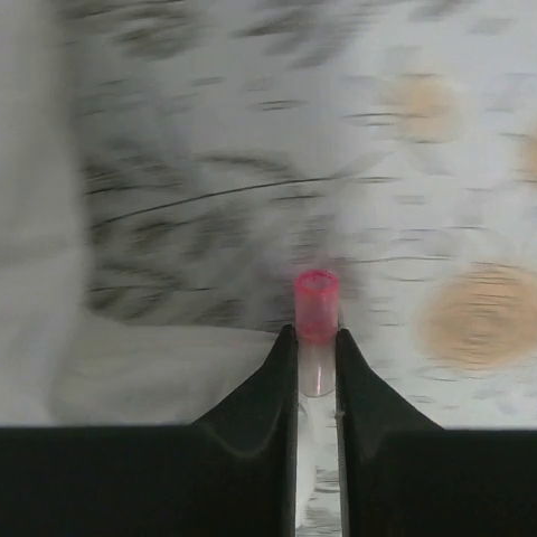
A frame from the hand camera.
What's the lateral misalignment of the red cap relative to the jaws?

0.1 cm to the left

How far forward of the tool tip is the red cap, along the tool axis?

0.7 cm

